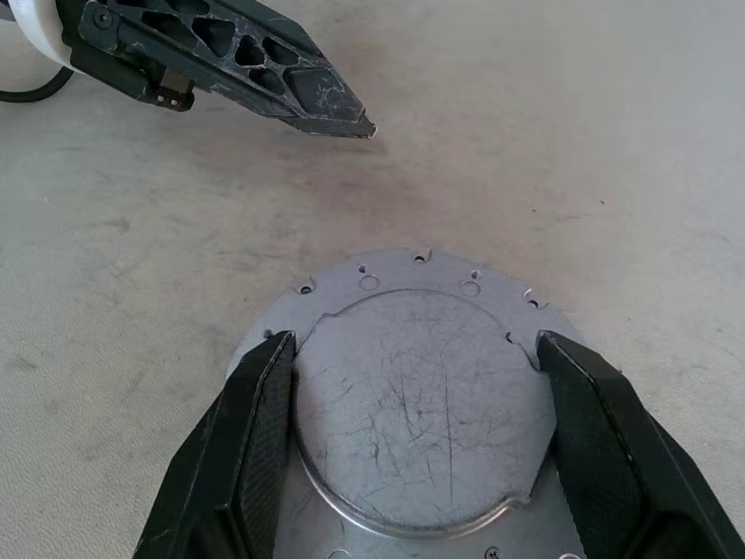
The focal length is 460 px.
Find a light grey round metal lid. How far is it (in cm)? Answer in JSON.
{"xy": [425, 419], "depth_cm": 9.3}
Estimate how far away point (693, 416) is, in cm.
10.9
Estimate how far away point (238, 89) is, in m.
0.124
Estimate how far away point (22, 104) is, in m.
0.186
